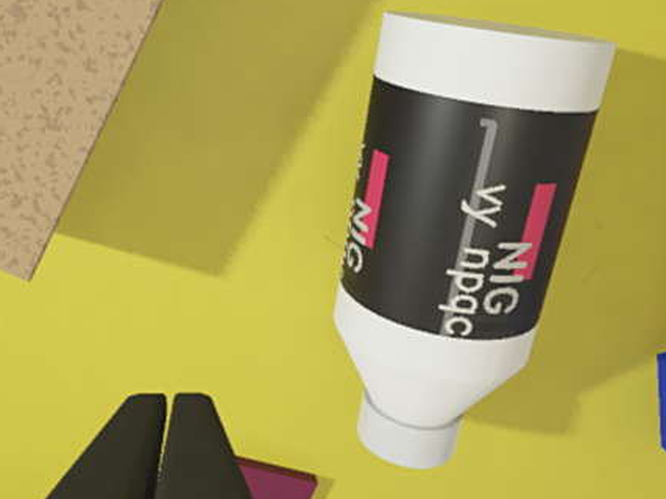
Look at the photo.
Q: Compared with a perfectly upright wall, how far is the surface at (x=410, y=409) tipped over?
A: around 51°
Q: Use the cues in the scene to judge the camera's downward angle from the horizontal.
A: around 64°
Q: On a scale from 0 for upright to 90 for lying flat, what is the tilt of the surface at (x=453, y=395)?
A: around 59°
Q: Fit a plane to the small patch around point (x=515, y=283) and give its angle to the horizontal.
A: around 14°
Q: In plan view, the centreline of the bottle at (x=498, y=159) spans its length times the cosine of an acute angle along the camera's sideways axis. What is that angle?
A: around 81°
